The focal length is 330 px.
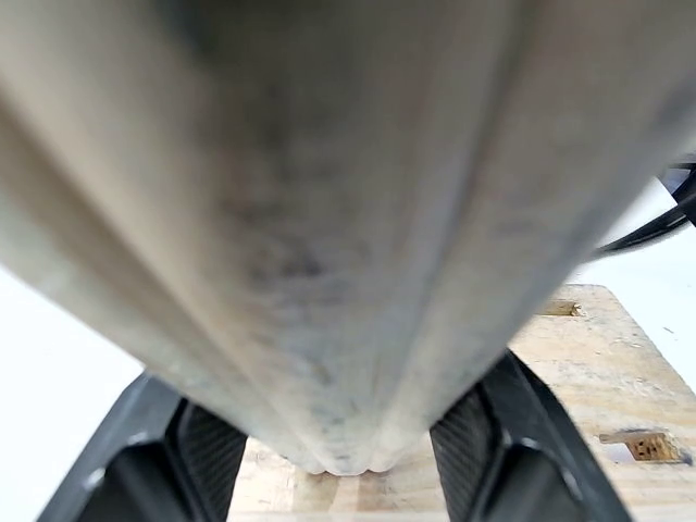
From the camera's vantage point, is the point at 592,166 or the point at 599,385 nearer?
the point at 592,166

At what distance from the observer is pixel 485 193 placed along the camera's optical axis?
0.035m

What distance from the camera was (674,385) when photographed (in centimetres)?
12.9

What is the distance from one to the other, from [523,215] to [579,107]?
0.036 feet

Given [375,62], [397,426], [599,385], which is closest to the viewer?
[375,62]

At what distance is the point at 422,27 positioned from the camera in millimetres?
28

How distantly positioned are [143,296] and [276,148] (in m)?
0.027

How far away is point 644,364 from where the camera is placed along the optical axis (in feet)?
0.452

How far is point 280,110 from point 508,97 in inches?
0.82

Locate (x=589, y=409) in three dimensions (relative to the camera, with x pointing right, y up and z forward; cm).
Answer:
(9.2, -5.0, 12.6)

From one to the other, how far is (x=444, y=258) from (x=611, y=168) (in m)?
0.019

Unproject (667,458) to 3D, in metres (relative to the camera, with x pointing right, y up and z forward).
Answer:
(0.108, -0.061, 0.110)

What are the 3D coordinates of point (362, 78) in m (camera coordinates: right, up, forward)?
(0.001, 0.018, 0.029)

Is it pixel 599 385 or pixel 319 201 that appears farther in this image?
pixel 599 385

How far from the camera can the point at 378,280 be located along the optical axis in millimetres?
41

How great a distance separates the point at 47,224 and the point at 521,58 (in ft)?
0.164

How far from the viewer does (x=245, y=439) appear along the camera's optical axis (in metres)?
0.077

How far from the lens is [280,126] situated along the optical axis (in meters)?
0.031

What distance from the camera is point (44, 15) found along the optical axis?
2.8cm

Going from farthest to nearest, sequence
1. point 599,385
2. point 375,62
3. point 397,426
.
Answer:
1. point 599,385
2. point 397,426
3. point 375,62

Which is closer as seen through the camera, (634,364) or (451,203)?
(451,203)

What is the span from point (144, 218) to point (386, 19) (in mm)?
31

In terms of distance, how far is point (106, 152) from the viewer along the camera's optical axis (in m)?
0.032
